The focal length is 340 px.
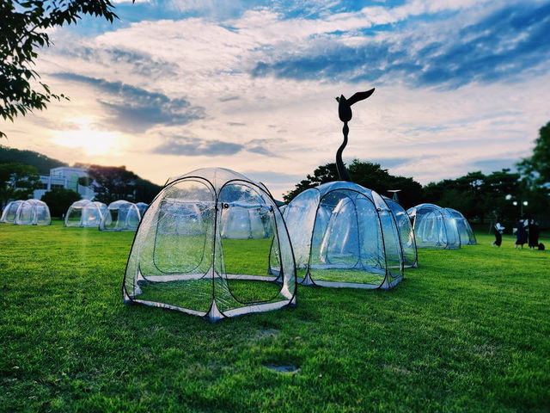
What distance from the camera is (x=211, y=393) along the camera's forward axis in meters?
2.94

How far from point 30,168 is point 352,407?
52573mm

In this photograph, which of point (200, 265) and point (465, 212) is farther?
point (465, 212)

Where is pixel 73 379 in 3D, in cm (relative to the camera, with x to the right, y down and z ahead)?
(-190, 162, 323)

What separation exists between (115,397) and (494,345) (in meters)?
4.32

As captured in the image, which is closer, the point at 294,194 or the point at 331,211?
the point at 331,211

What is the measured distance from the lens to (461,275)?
950cm

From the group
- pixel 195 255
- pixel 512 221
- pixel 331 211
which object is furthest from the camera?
pixel 512 221

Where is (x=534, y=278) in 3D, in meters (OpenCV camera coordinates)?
(7.09, 1.96, 9.35)

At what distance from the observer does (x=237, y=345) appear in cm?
403

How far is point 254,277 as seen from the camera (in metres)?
7.95

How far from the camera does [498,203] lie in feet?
146

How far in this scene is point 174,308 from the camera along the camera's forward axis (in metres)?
5.32

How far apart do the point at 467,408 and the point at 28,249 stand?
14.2 meters

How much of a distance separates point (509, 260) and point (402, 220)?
557 cm

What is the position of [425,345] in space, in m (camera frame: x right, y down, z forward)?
(1.83, 1.68, 4.16)

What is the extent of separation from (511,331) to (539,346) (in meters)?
0.52

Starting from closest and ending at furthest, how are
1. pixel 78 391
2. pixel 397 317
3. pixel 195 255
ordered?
pixel 78 391 → pixel 397 317 → pixel 195 255

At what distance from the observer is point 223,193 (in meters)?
6.52

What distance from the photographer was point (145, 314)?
16.8 feet

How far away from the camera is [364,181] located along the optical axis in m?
40.0

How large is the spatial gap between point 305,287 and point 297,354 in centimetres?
362

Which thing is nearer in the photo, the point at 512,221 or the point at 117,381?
the point at 117,381
